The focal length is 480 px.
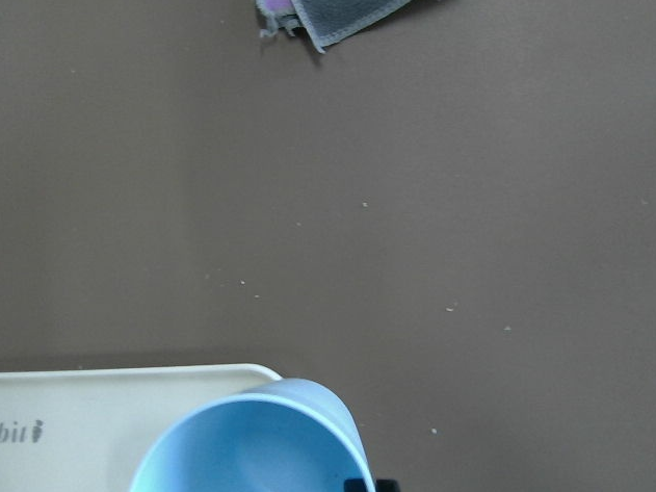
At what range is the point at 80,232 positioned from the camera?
336 mm

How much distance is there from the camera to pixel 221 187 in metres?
0.320

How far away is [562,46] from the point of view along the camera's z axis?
286 millimetres

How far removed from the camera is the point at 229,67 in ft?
1.043

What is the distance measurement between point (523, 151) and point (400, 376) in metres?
0.157

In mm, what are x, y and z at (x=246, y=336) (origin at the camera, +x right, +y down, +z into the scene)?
(-54, 60, 318)

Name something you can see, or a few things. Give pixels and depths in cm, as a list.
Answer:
- brown table [463,204]: 29.6 cm
- grey cloth [339,11]: 29.8 cm
- blue cup [255,443]: 24.2 cm
- tray [100,396]: 33.3 cm

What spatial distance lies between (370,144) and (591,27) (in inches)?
5.75

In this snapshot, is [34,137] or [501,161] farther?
[34,137]

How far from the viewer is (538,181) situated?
28.9 centimetres

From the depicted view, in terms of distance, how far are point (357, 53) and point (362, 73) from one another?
1.3 centimetres

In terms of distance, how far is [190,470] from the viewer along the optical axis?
0.696ft

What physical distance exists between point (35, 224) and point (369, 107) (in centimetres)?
24.7

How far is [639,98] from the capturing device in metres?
0.280

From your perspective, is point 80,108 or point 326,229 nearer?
point 326,229

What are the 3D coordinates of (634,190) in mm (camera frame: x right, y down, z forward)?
(180, -32, 281)

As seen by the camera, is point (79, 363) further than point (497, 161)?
Yes

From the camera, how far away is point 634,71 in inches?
11.02
